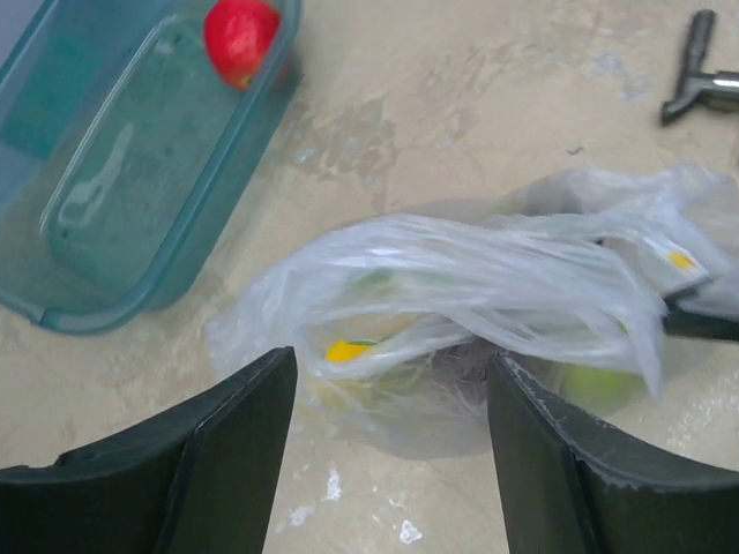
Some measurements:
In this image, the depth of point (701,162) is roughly 39 cm.
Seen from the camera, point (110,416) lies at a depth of 47 cm.
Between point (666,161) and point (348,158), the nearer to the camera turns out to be point (666,161).
